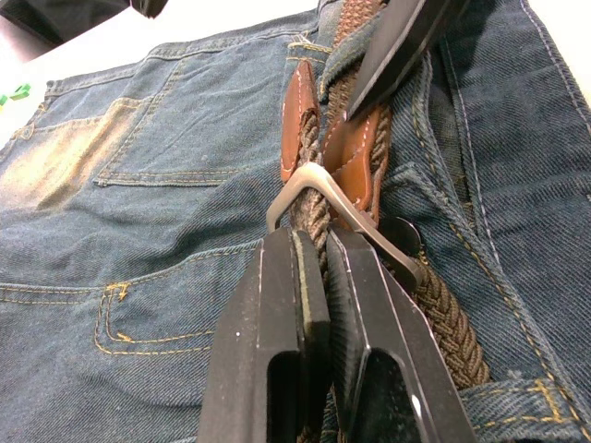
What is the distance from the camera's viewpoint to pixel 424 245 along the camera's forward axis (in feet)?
0.36

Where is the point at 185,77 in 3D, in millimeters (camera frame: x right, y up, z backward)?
(-94, 125, -316)

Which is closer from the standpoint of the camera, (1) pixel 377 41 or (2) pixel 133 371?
(1) pixel 377 41

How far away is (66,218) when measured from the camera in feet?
0.80

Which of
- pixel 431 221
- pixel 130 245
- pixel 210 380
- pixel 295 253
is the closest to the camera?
pixel 210 380

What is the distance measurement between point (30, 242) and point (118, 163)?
0.08 metres

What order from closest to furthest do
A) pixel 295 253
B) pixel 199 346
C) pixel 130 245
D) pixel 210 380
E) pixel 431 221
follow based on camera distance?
pixel 210 380, pixel 295 253, pixel 431 221, pixel 199 346, pixel 130 245

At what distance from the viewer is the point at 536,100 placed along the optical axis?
13.9cm

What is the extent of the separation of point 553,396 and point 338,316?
0.06 metres

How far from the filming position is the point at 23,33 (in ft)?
2.54

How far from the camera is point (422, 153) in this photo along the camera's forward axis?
0.11m

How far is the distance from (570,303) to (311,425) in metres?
0.08

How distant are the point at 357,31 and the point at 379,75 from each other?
27 millimetres

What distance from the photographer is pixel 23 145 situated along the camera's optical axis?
15.43 inches

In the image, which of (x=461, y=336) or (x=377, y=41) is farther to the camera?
(x=377, y=41)

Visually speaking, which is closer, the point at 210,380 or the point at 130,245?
the point at 210,380

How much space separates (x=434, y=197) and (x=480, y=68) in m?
0.09

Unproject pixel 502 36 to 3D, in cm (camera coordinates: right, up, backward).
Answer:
(9.5, 8.3, -16.0)

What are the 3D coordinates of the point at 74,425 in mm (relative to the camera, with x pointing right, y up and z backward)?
(-93, -88, -153)

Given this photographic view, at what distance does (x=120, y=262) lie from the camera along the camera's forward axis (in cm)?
19.4

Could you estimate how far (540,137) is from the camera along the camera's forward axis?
0.425 feet

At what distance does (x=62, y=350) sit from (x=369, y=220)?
0.17 m

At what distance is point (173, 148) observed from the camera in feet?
0.83
